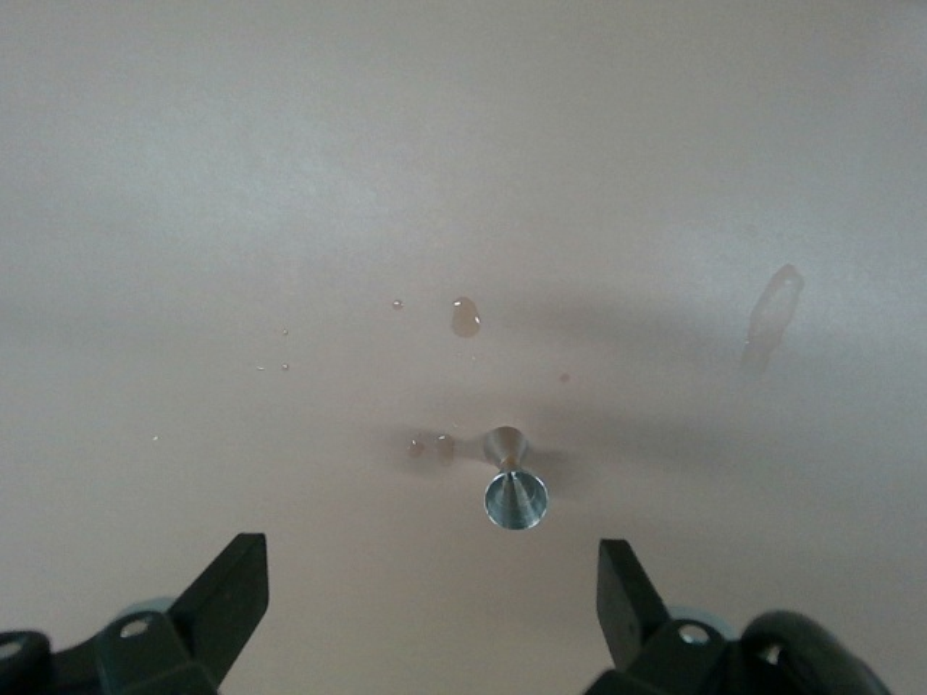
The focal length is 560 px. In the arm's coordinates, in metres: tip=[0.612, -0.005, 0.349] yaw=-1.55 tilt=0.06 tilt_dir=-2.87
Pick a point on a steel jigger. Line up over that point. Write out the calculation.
Steel jigger: pixel (513, 484)
Spot straight below the gripper: (451, 366)
Error right in the image ≈ 0.047 m
Error up in the image ≈ -0.078 m
Image right, in the arm's axes = (cos(yaw), sin(yaw)) = (cos(-1.55), sin(-1.55)) = (0.021, -1.000)
Image up, in the arm's axes = (-sin(yaw), cos(yaw)) = (1.000, 0.021)
Move = error right · image right + error up · image up = 0.047 · (0.021, -1.000) + (-0.078) · (1.000, 0.021) = (-0.077, -0.049) m
Target = tip + move = (0.612, -0.005) + (-0.077, -0.049) = (0.535, -0.054) m
Length of the move = √((-0.077)² + (-0.049)²) = 0.091 m
Lined up already (within 0.02 m)? 0.091 ≥ 0.02, so no
